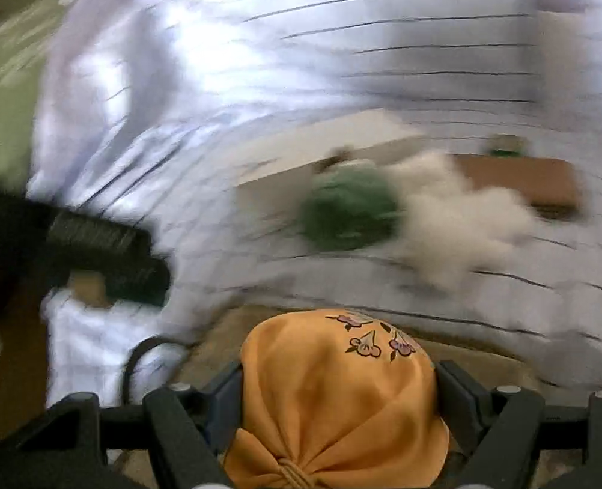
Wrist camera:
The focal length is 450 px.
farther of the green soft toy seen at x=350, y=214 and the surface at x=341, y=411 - the green soft toy seen at x=350, y=214
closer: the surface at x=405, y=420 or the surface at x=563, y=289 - the surface at x=405, y=420
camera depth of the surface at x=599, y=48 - 43.3 cm
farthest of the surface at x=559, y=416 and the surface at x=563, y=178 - the surface at x=563, y=178
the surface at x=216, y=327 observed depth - 31.3 cm
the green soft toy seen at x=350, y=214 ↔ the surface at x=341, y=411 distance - 24.9 cm
